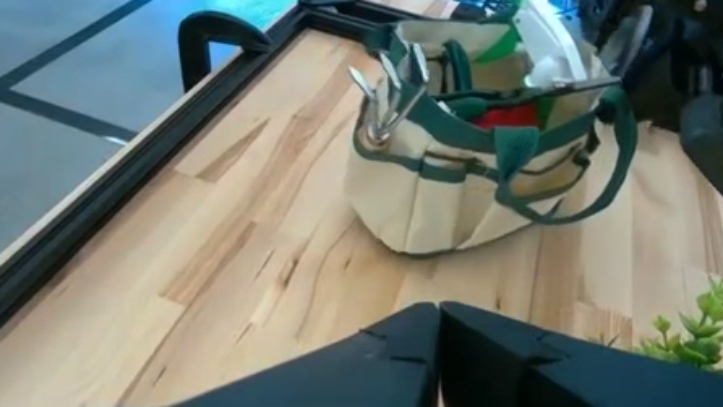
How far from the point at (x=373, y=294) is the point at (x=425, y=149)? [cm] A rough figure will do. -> 12 centimeters
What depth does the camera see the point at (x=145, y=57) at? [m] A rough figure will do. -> 2.19 meters
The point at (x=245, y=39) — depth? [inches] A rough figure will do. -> 23 inches
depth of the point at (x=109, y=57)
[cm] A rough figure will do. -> 217 centimeters
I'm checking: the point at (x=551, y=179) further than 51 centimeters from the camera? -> nope
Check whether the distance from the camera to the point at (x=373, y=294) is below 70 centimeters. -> yep
